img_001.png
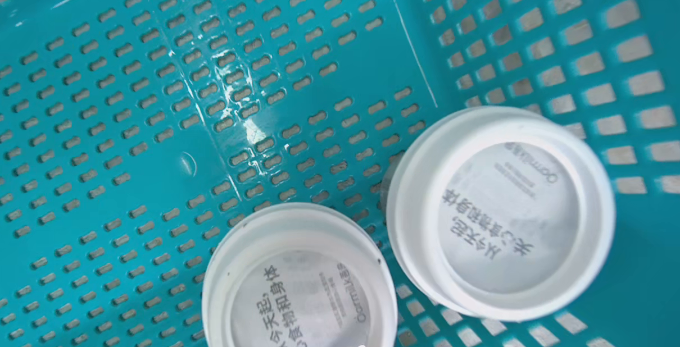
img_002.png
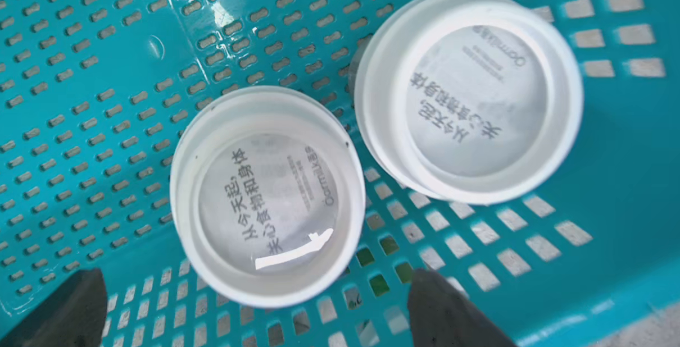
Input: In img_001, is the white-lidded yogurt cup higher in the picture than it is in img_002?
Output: No.
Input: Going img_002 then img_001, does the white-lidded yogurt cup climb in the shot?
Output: No.
